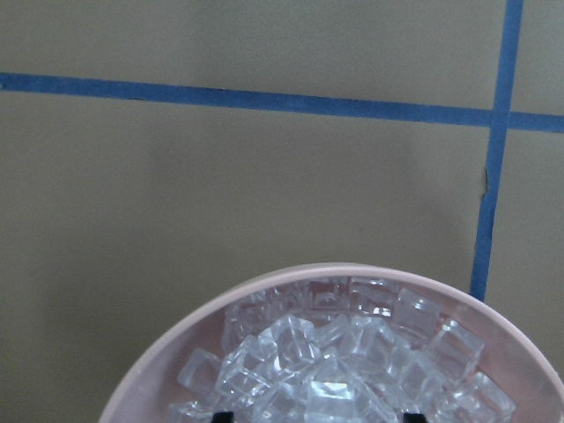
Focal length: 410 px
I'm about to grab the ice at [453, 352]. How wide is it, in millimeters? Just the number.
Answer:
25
